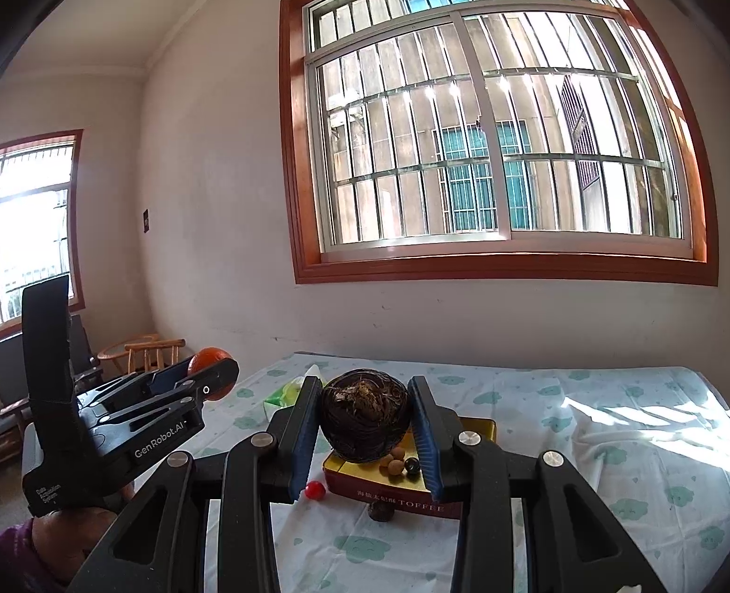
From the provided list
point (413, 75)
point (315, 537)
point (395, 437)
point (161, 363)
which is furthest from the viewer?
point (161, 363)

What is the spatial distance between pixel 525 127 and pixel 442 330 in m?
0.783

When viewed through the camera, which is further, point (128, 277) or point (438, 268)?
point (128, 277)

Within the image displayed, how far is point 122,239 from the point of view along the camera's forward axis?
203.5 cm

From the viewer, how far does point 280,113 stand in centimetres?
99.1

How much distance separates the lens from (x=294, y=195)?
103.9 centimetres

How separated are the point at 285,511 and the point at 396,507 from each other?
15.9 cm

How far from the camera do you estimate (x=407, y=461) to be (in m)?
0.386

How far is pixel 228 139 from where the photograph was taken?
121.2cm

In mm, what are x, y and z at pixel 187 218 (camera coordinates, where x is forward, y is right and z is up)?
(1531, -1119, 507)

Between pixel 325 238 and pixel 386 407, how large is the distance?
1.127 metres

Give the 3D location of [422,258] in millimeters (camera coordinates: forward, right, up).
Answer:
(847, 170, 113)

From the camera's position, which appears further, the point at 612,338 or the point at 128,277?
the point at 128,277

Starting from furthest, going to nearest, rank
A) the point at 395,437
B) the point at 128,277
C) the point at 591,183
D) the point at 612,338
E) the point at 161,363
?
1. the point at 128,277
2. the point at 161,363
3. the point at 591,183
4. the point at 612,338
5. the point at 395,437

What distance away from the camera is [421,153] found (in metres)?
0.997

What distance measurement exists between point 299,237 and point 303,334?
1.311ft

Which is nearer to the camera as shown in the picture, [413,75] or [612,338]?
[612,338]

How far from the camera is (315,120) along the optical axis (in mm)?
1073

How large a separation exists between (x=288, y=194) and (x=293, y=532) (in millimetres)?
1064

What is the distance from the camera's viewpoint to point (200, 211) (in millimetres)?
1439

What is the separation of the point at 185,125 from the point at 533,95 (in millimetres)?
2019

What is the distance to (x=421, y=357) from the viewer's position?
3.023 feet

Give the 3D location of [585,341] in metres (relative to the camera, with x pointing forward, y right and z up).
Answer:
(0.638, 0.626, -0.119)
